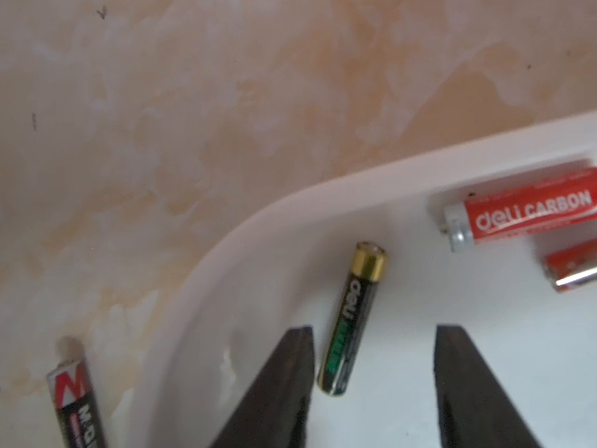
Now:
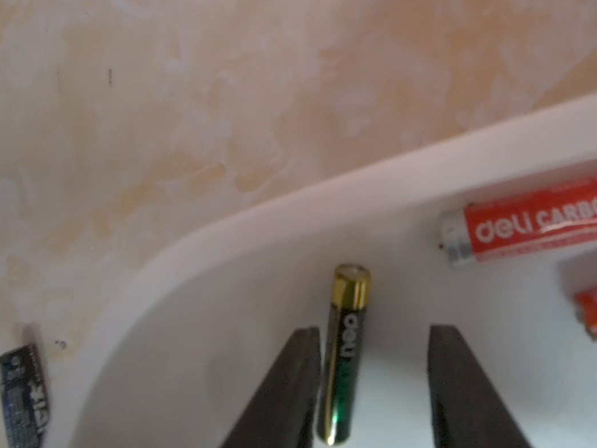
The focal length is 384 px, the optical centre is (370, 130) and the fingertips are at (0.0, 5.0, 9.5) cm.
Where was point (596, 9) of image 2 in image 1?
[454, 39]
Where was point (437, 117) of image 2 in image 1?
[340, 133]
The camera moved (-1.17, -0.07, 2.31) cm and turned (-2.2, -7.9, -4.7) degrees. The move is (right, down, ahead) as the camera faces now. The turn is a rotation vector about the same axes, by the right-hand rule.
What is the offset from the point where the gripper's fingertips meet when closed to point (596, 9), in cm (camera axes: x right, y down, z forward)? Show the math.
In image 1: (454, 39)
Lens distortion: small
Without the rotation = (454, 39) rotated by (2.2, 7.9, 4.7) degrees = (521, 29)
Parallax in x = 521 − 596 = -75 px
Pixels from centre = 521 − 370 = 151 px
Depth = (focal length × move right − pixels from centre × move ahead) ÷ parallax = (384 × (-1.17) − 151 × 2.31) ÷ (-75) = (-449.28 − 348.81) ÷ (-75) = -798.09 ÷ (-75) = 10.6 cm
Right of the camera ≈ 6.2 cm
Down from the camera ≈ -3.1 cm
Offset = (right, down, depth) − fingertips = (6.2, -3.1, 10.6) − (0.0, 5.0, 9.5) = (6.2, -8.1, 1.1) cm
Is that point where the fingertips would close? no
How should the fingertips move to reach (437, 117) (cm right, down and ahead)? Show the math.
In image 1: (340, 133)
Lens distortion: small
Without the rotation = (340, 133) rotated by (2.2, 7.9, 4.7) degrees = (393, 118)
Parallax in x = 393 − 437 = -44 px
Pixels from centre = 393 − 370 = 23 px
Depth = (focal length × move right − pixels from centre × move ahead) ÷ parallax = (384 × (-1.17) − 23 × 2.31) ÷ (-44) = (-449.28 − 53.13) ÷ (-44) = -502.41 ÷ (-44) = 11.4 cm
Right of the camera = (x − centre x) × depth ÷ focal length = (437 − 370) × 11.4 ÷ 384 = 2.0 cm
Down from the camera = (y − centre y) × depth ÷ focal length = (117 − 130) × 11.4 ÷ 384 = -0.4 cm
Offset = (right, down, depth) − fingertips = (2.0, -0.4, 11.4) − (0.0, 5.0, 9.5) = (2.0, -5.4, 1.9) cm
Is that point where the fingertips would close? no
